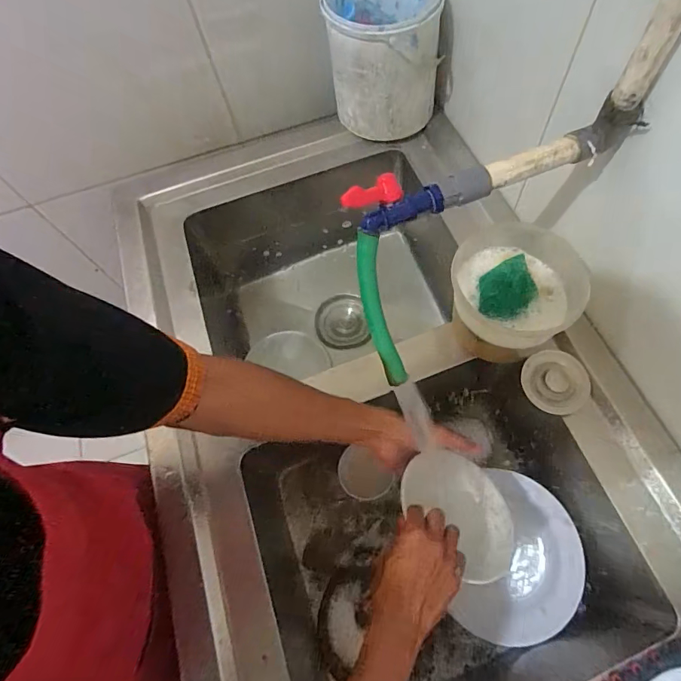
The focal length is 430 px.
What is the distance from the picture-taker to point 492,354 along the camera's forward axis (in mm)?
569

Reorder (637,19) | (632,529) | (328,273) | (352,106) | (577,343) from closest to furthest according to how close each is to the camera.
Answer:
1. (637,19)
2. (632,529)
3. (577,343)
4. (352,106)
5. (328,273)

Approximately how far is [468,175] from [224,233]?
0.508 meters

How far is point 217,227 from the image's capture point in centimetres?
76.8

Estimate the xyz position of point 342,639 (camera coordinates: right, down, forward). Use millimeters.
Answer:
(5, 429, 653)

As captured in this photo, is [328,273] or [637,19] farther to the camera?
[328,273]

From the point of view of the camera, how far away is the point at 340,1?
64.8 centimetres

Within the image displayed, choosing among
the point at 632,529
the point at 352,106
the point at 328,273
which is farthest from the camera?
the point at 328,273

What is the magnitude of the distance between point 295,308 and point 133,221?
1.047 ft

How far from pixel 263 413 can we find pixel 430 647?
0.457m

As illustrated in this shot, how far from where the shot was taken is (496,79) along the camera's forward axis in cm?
69.8

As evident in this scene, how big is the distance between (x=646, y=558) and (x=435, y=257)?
529 millimetres

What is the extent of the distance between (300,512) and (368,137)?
64.8cm

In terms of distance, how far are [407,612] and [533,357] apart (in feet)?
1.089

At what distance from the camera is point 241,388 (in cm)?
44.0

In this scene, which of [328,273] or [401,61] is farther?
[328,273]

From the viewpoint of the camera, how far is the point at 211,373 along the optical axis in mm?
422

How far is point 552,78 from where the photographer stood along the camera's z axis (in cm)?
63.8

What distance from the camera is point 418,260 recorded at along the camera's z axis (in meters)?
0.848

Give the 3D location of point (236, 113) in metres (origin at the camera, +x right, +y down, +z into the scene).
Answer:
(-0.193, -0.427, 0.793)

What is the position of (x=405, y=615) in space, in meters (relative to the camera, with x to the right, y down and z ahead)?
(0.061, 0.251, 0.407)

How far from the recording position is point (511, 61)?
0.652 m

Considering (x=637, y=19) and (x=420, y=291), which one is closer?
(x=637, y=19)
